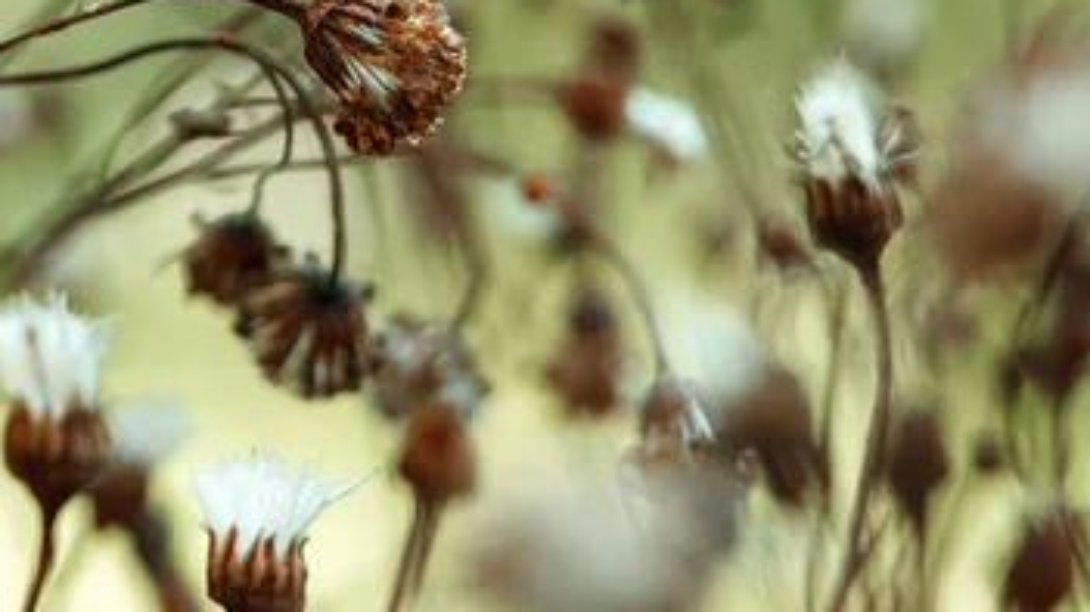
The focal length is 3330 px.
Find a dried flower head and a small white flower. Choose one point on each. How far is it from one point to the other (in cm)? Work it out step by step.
Dried flower head: pixel (48, 392), depth: about 17.6 cm
Small white flower: pixel (265, 498), depth: about 17.4 cm
Offset across the image: about 1.3 cm
Depth offset = 17.6 - 17.4 = 0.2 cm
Distance = sqrt(offset across the image^2 + depth offset^2) = sqrt(1.3^2 + 0.2^2) = 1.3 cm
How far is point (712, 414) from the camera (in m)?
0.183
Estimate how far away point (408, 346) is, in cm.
19.4
